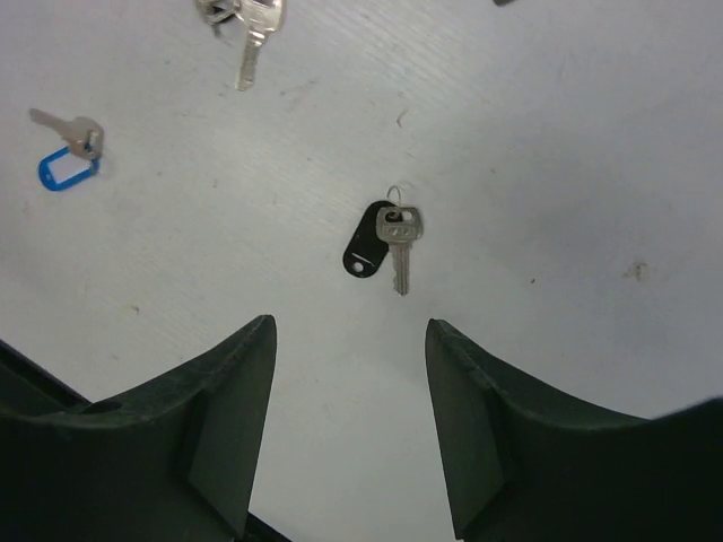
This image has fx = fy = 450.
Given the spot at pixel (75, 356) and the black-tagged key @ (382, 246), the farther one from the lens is the spot at pixel (75, 356).
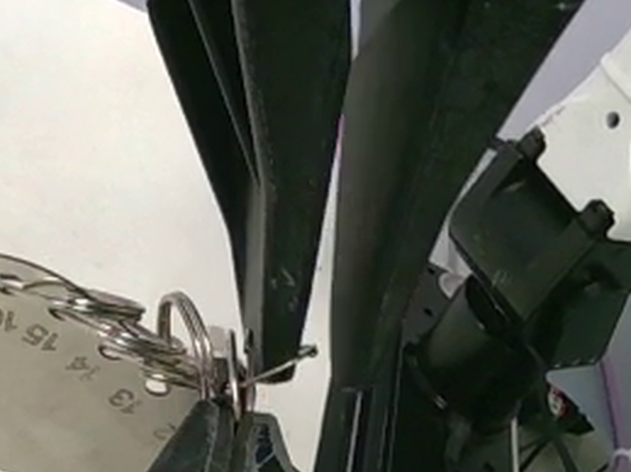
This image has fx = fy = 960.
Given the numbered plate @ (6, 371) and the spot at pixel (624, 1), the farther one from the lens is the spot at pixel (624, 1).
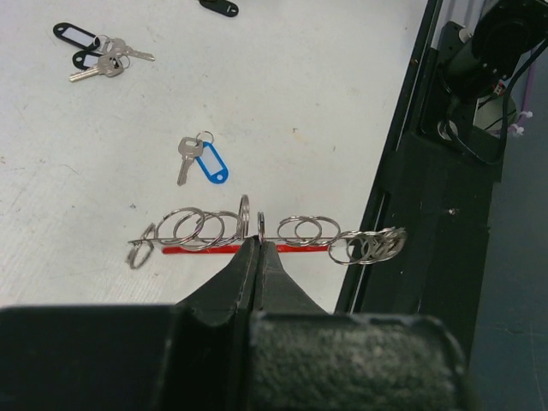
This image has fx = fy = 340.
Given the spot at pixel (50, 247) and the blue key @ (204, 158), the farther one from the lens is the blue key @ (204, 158).
